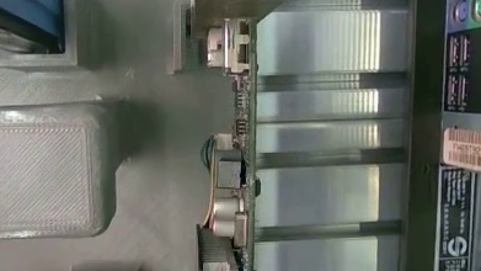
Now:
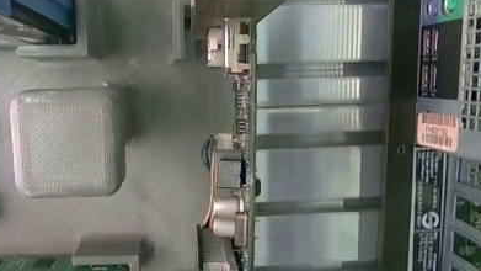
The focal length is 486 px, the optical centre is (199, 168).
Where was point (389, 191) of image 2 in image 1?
[411, 214]
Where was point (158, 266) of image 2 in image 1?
out of view
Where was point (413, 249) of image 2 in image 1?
out of view
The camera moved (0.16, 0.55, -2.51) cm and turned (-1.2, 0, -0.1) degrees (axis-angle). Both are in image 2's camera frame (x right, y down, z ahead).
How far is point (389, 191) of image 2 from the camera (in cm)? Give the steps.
Match in image 1: (411, 214)
Lens distortion: small
With the camera's turn undone = (411, 214) rotated by (1.2, 0, 0.1) degrees = (411, 204)
Disparity in x = 411 - 389 = 22 px
Pixels from centre = 411 - 199 = 212 px
Depth = (focal length * move right - pixels from centre * move ahead) / disparity = (486 * 0.16 - 212 * (-2.51)) / 22 = (77.76 - (-532.12)) / 22 = 609.88 / 22 = 27.7 cm
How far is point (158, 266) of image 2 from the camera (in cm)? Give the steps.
Match in image 1: out of view, so can't triangulate
Estimated depth ≈ 28.4 cm
